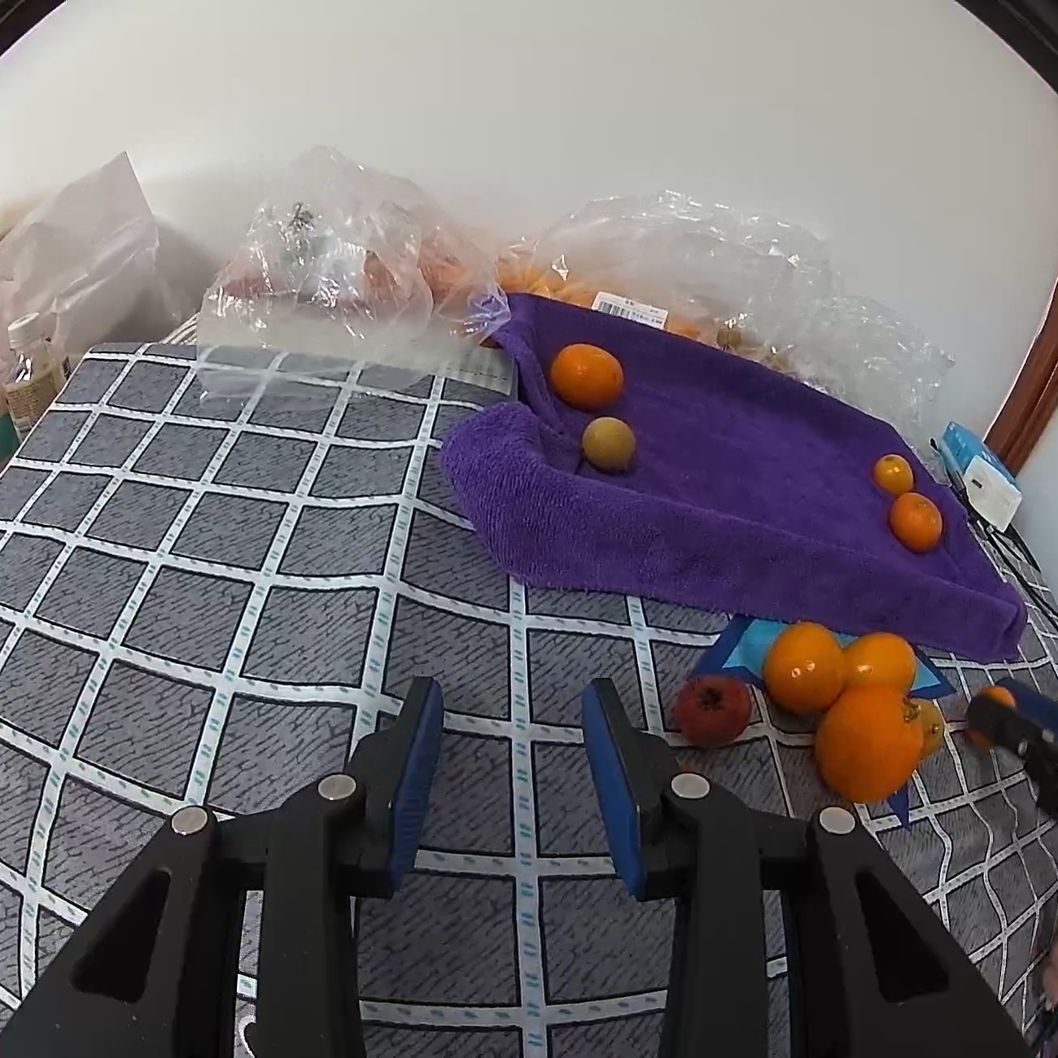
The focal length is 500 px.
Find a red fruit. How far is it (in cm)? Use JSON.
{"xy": [712, 706], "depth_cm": 13.2}
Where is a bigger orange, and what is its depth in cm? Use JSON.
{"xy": [870, 736], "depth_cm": 12.0}
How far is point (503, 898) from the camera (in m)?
0.098
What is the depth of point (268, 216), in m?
0.241
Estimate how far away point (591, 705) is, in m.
0.109
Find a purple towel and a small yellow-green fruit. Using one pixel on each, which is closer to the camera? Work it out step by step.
Purple towel: pixel (748, 504), depth ≈ 23.0 cm
Small yellow-green fruit: pixel (608, 439), depth ≈ 20.7 cm
Depths: 20.7 < 23.0
Answer: small yellow-green fruit
